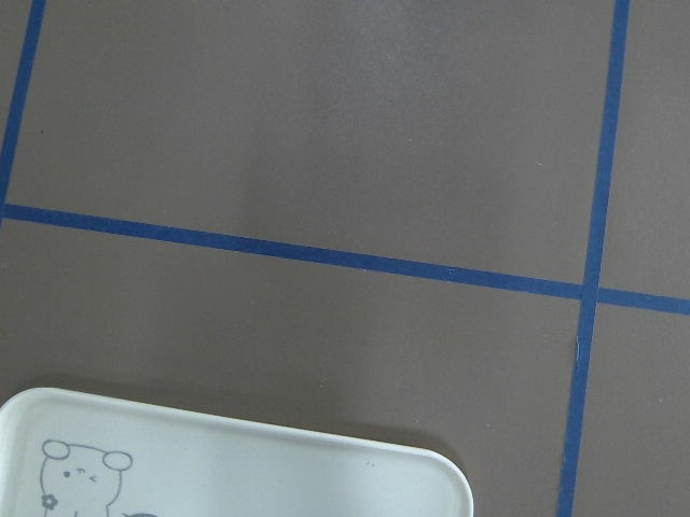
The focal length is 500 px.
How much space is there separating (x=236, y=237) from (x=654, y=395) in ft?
0.980

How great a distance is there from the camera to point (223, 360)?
333 millimetres

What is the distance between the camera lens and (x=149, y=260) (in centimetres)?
33.7

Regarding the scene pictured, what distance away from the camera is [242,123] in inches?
13.46

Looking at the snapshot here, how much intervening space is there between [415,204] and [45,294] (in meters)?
0.258

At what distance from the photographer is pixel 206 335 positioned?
33.4 centimetres

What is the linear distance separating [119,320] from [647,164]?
1.225 feet

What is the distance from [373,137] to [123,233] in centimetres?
18.3

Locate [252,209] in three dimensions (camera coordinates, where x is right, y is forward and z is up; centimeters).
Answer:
(-6.3, 33.9, 3.2)

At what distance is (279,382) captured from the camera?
0.332 meters

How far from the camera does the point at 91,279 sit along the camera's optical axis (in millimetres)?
337

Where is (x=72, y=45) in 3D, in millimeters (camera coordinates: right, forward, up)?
(-190, 346, 148)

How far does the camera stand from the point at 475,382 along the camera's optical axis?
33.1 cm

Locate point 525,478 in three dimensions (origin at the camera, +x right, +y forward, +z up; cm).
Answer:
(11.9, 32.7, -14.6)

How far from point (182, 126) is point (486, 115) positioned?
0.209m

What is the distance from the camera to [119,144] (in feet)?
1.121

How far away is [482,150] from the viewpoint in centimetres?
33.9

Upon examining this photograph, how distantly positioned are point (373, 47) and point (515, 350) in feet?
0.748
